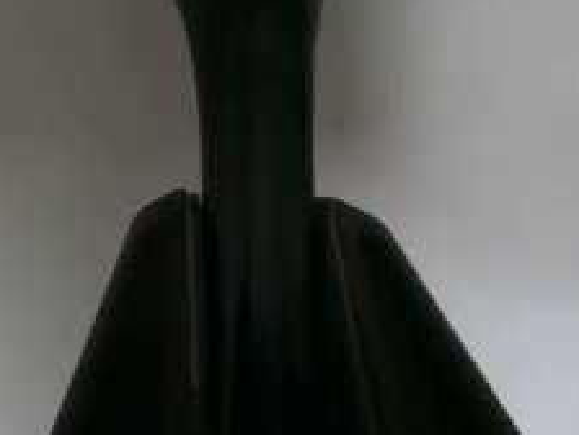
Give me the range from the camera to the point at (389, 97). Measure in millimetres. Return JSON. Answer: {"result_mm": 170}
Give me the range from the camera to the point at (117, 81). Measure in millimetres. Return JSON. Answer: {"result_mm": 159}
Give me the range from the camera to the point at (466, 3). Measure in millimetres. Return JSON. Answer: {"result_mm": 168}
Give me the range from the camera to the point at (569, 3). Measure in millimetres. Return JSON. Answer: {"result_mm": 171}
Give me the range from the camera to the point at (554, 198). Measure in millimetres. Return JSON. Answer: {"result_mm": 180}
